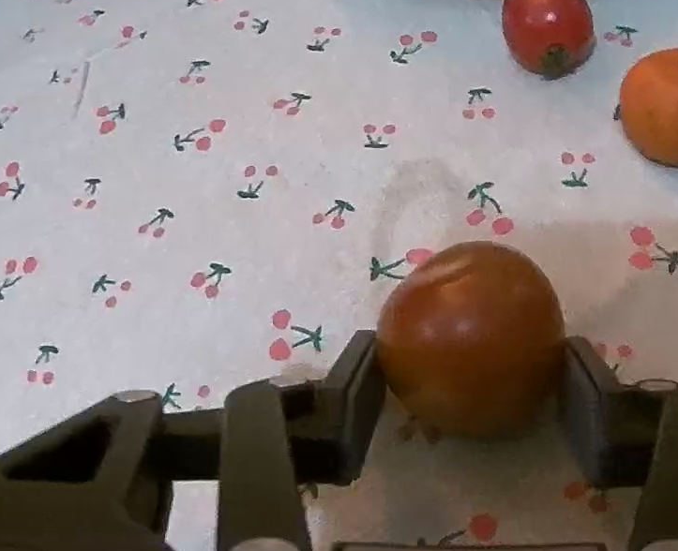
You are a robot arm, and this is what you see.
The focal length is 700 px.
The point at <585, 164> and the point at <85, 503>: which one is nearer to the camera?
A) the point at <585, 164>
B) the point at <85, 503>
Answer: B)
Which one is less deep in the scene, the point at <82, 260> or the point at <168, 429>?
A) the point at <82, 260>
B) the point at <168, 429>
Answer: B)
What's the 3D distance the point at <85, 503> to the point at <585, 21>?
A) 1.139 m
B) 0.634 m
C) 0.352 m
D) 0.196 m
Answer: D)
